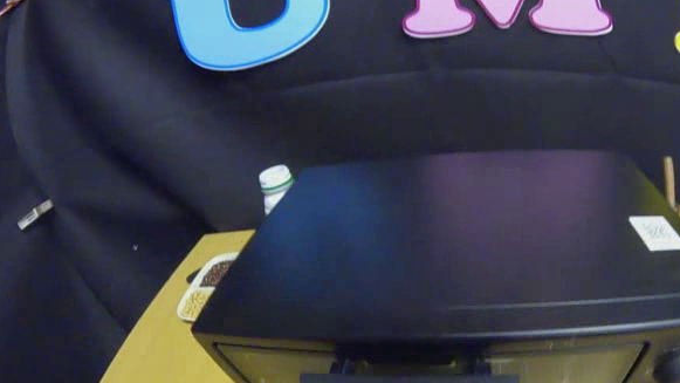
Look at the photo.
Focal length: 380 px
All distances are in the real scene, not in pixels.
How far is point x=366, y=60 located from point x=651, y=102? No need to be exact.
=> 23 inches
How far is the toaster oven seen at x=466, y=288 from where the picture was taken? No need to be exact.
=> 7 inches
Give me the direct distance from point x=221, y=146 to point x=183, y=299. No need to be exact.
=> 15 inches
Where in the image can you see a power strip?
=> Not in this picture
